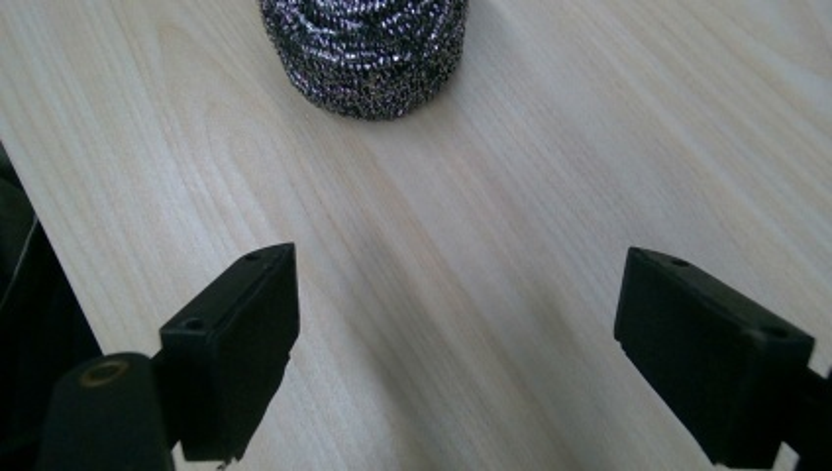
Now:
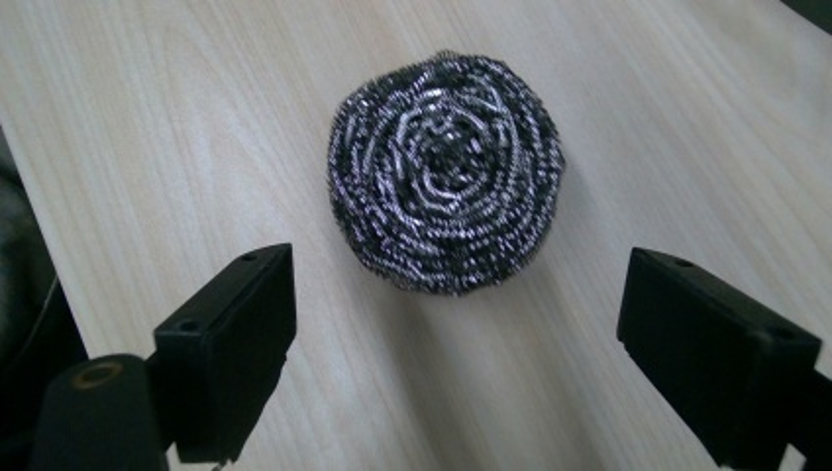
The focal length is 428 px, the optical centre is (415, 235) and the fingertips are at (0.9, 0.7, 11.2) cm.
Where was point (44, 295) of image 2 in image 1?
[13, 265]
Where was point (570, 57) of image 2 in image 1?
out of view
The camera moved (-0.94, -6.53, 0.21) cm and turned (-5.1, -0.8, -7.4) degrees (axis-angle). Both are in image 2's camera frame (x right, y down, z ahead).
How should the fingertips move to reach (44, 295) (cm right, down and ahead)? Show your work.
Same point in image 1: (13, 265)
Lens distortion: small
Without the rotation = (13, 265) rotated by (5.1, 0.8, 7.4) degrees = (25, 176)
Shift in y = 176 - 295 = -119 px
Pixels from centre = 176 - 235 = -59 px
Depth = (focal length * move down - pixels from centre * move ahead) / shift = (428 * (-6.53) - (-59) * 0.21) / (-119) = (-2794.84 - (-12.39)) / (-119) = -2782.45 / (-119) = 23.4 cm
Right of the camera: about -20.5 cm
Down from the camera: about 3.3 cm
Offset = (right, down, depth) - fingertips = (-20.5, 3.3, 23.4) - (0.9, 0.7, 11.2) = (-21.4, 2.6, 12.2) cm
Would the fingertips close on that exact spot? no
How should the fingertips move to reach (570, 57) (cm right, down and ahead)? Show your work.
Same point in image 1: out of view, so can't triangulate
Depth: about 13.5 cm
Right of the camera = (x - centre x) * depth / focal length = (570 - 415) * 13.5 / 428 = 4.9 cm
Down from the camera = (y - centre y) * depth / focal length = (57 - 235) * 13.5 / 428 = -5.6 cm
Offset = (right, down, depth) - fingertips = (4.9, -5.6, 13.5) - (0.9, 0.7, 11.2) = (4.0, -6.3, 2.3) cm
Would the fingertips close on that exact spot? no
